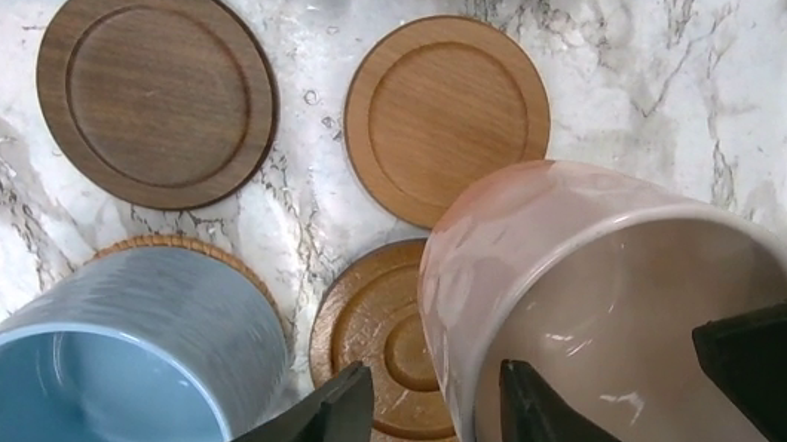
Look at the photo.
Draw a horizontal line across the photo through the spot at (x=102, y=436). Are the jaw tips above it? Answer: yes
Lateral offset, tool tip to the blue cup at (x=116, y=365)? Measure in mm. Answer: 144 left
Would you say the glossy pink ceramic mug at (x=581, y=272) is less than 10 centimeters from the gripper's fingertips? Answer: yes
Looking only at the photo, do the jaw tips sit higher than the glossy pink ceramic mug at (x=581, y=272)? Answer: no
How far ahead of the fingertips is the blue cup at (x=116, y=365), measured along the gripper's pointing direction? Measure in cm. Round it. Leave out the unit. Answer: 6
